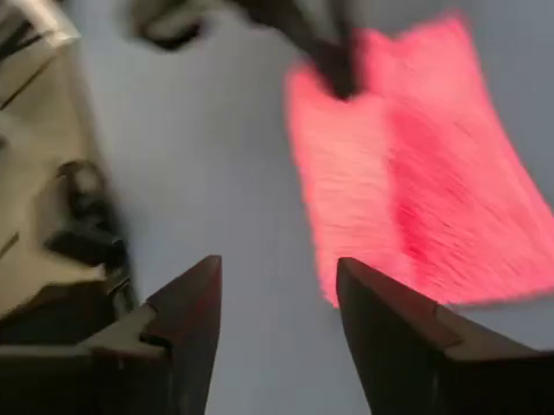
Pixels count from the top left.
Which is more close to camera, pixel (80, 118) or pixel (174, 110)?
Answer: pixel (174, 110)
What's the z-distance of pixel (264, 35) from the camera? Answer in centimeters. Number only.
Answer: 29.6
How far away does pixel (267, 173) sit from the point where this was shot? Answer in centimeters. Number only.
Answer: 23.9
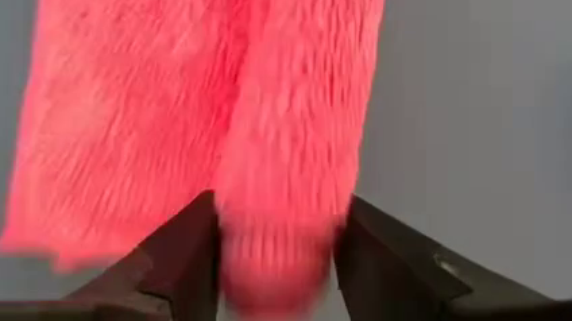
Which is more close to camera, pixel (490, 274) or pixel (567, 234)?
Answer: pixel (490, 274)
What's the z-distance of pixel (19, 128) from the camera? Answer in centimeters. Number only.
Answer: 11.8
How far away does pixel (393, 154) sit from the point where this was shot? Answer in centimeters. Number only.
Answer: 14.6
